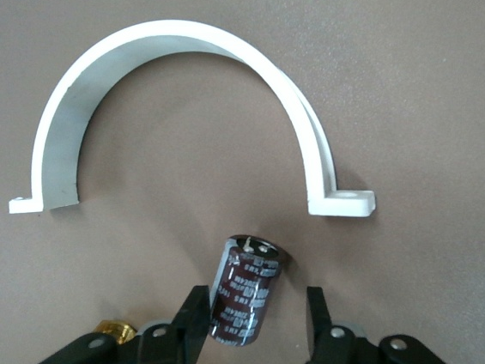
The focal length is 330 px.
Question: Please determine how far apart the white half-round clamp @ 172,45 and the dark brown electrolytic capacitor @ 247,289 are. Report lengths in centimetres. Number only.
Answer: 12.4

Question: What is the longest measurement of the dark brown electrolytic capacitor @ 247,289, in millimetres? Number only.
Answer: 51

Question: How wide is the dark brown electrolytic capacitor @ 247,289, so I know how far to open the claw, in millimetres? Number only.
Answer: 27

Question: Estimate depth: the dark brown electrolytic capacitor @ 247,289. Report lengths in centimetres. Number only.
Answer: 15.0

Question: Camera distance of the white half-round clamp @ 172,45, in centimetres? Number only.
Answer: 16.5

